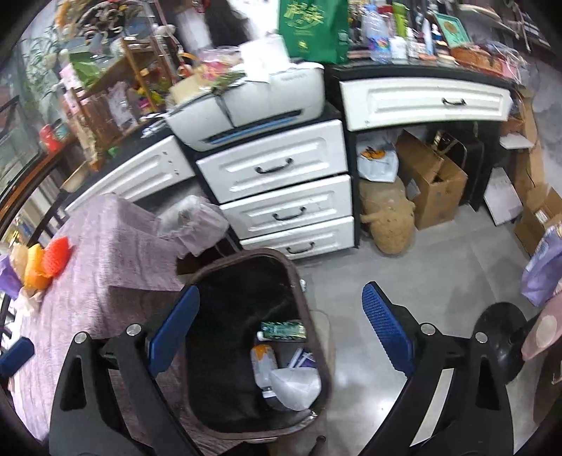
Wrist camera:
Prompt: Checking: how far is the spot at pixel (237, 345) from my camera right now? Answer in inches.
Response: 18.0 inches

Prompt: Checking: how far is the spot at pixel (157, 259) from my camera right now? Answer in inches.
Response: 12.1 inches

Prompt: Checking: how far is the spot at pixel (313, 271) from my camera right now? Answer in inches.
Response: 36.2 inches

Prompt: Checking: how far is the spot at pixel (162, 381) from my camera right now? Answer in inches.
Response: 8.1 inches

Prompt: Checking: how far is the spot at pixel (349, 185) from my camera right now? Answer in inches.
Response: 25.9 inches

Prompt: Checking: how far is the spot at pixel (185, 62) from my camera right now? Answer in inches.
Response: 23.8 inches

